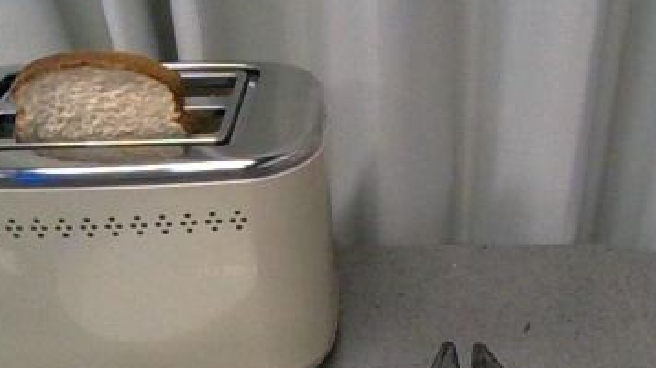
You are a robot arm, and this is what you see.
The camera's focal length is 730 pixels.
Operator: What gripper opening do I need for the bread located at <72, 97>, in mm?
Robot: 50mm
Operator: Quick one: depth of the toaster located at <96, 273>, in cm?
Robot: 40.8cm
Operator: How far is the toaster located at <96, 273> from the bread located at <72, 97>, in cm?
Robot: 9.8cm
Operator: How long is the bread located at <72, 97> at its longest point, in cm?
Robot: 9.1cm
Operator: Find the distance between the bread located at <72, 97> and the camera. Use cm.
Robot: 39.2cm
